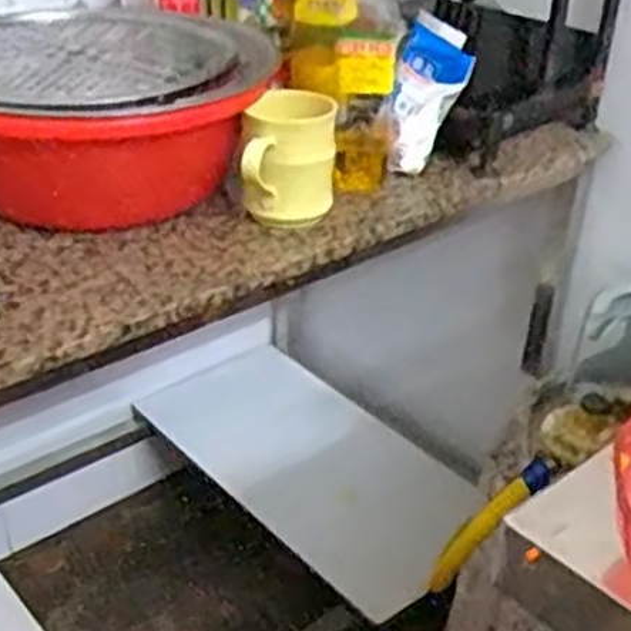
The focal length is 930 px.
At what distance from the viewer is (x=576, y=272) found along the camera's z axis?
1.204 metres

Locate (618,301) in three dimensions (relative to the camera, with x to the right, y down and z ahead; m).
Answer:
(0.319, -0.015, 0.979)

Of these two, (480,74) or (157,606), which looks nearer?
(480,74)

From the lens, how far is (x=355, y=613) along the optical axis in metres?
1.221

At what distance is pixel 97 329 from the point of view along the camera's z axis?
69.4 cm

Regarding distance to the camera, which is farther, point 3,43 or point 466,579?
point 466,579

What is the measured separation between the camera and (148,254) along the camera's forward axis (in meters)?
0.804

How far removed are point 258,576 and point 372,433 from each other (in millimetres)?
314

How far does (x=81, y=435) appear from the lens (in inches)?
60.04

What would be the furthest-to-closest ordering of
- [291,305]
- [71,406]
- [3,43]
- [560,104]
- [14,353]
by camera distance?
[291,305], [71,406], [560,104], [3,43], [14,353]

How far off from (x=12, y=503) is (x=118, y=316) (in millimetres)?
866

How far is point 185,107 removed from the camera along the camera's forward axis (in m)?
0.772

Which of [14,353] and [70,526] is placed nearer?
[14,353]

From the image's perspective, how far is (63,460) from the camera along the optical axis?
59.47 inches

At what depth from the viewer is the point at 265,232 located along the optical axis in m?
0.853

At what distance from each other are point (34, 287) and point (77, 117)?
0.138 m

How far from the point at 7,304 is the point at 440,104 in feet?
1.571

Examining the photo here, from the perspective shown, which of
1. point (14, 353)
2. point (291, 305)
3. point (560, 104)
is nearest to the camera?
point (14, 353)

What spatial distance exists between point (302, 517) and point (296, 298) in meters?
0.417

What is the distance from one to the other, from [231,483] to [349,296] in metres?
0.378

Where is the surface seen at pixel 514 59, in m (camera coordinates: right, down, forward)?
(0.204, -0.262, 0.963)

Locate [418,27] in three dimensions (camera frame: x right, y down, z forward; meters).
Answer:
(0.105, -0.294, 0.964)

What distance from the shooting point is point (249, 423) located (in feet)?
5.018
